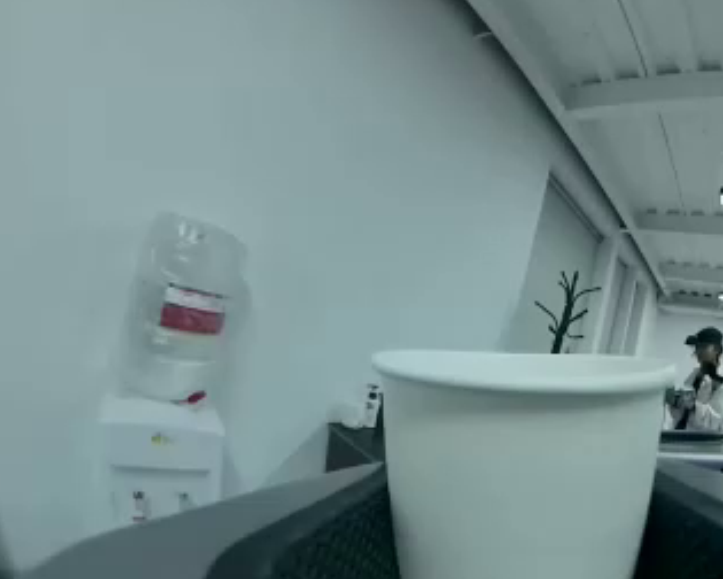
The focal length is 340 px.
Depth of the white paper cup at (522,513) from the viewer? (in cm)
around 4.8 centimetres
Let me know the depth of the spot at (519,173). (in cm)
around 190.2 centimetres
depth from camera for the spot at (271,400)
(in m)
around 1.276 metres
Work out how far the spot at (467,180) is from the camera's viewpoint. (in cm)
around 166.2 centimetres
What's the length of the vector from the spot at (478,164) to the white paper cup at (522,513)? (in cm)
around 187.0 centimetres
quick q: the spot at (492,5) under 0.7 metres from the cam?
no
